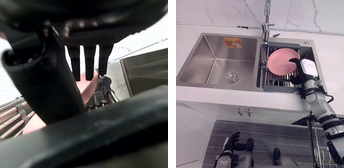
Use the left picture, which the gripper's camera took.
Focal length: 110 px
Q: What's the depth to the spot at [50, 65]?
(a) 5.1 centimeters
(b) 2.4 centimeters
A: a
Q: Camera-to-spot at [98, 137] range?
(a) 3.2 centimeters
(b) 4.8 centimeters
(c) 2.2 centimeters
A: a
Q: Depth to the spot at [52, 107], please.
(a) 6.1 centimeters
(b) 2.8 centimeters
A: a
